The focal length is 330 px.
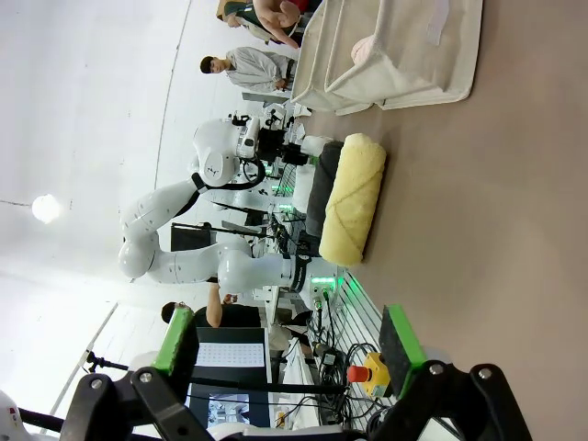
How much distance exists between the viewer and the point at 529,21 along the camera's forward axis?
0.735 feet

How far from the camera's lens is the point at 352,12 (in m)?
0.527

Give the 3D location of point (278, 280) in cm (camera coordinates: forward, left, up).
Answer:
(109.8, 5.3, -17.9)

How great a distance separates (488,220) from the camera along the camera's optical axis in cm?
29.2

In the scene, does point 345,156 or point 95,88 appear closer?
point 345,156

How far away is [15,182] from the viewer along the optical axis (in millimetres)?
3601

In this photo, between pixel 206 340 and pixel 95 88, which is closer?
pixel 206 340

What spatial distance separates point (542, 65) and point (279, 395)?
1.327 m

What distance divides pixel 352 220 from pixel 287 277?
58.8cm

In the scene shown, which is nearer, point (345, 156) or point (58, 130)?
point (345, 156)

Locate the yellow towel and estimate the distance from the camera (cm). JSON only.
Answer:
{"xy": [354, 197], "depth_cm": 54.4}

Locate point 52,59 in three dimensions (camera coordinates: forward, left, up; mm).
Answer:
(3309, 3387, 2350)

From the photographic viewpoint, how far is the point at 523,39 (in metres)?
0.238

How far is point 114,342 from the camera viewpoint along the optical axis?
3008 millimetres

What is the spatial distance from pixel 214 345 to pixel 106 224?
11.999ft

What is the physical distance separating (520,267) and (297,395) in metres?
1.171

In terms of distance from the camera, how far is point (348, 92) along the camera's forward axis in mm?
501

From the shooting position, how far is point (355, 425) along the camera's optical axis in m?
0.777
